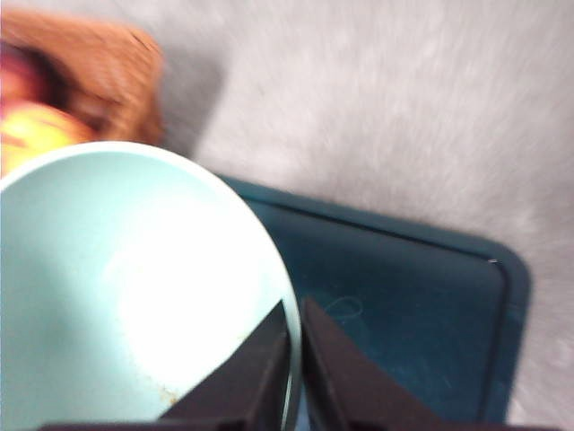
Between the bowl at (135, 287) and the spot at (343, 178), which is at greater depth?
=> The spot at (343, 178) is farther.
Between the spot at (172, 372) and the spot at (484, 395), which is at greater depth?
=> The spot at (484, 395) is farther.
Between the spot at (317, 164) and the spot at (537, 244), which is at greater depth?
=> The spot at (317, 164) is farther.
What's the depth of the spot at (282, 224) in this frame?
=> 0.279 m or so.
Is distance camera to the spot at (378, 279) smaller than 0.1 m? Reply YES or NO.
=> NO
